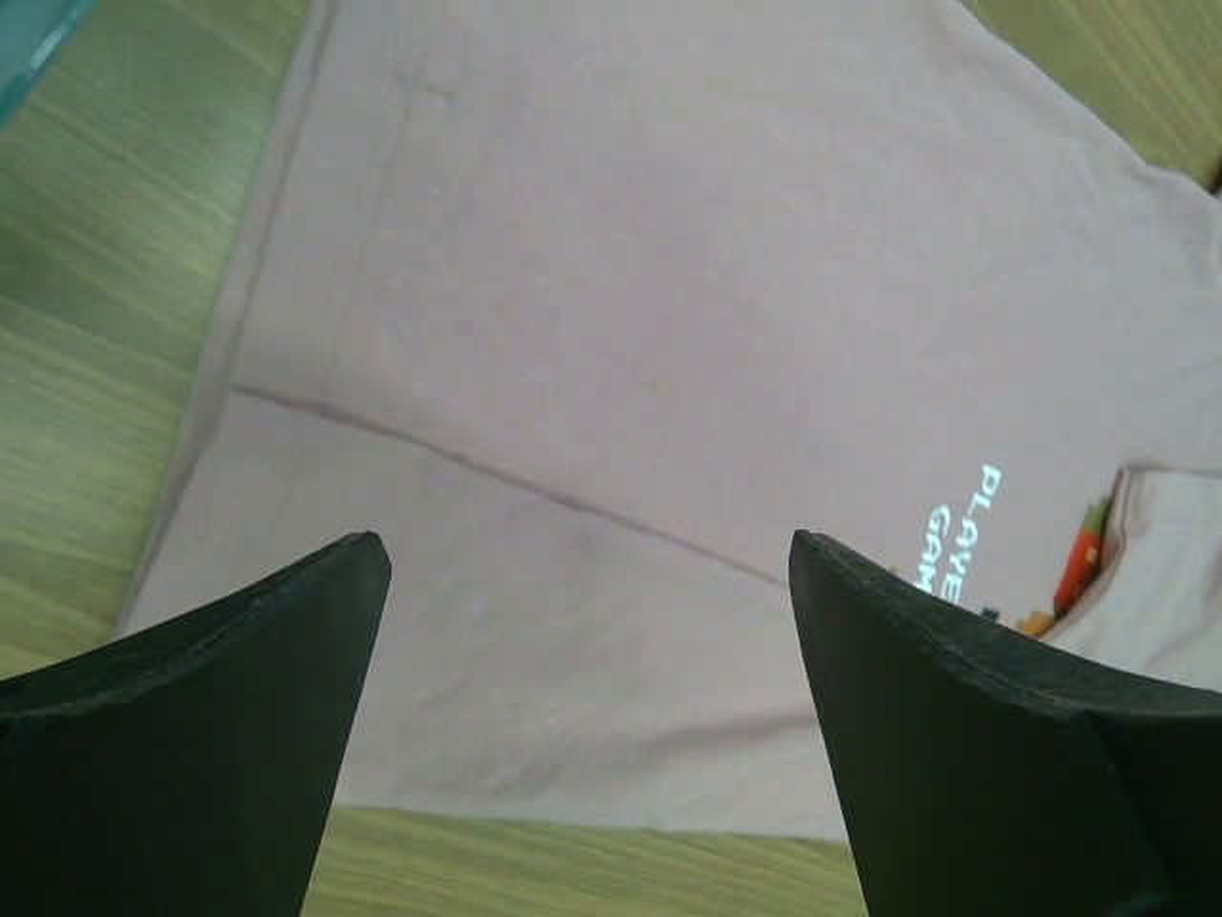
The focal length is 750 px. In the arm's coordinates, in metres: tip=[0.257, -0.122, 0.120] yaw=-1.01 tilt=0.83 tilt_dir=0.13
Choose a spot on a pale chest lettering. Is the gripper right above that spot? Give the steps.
Pale chest lettering: pixel (955, 532)
Going straight down, the gripper lands at: (462, 472)
Error right in the image ≈ 0.226 m
Error up in the image ≈ -0.045 m
Image right, in the arm's axes = (cos(yaw), sin(yaw)) = (cos(-1.01), sin(-1.01)) = (0.532, -0.847)
Image up, in the arm's axes = (-sin(yaw), cos(yaw)) = (0.847, 0.532)
Move = error right * image right + error up * image up = 0.226 * (0.532, -0.847) + (-0.045) * (0.847, 0.532) = (0.082, -0.215) m
Target = tip + move = (0.257, -0.122) + (0.082, -0.215) = (0.339, -0.337) m
Distance to move = sqrt(0.082^2 + (-0.215)^2) = 0.230 m
Lined up (within 0.02 m)? 0.230 >= 0.02, so no
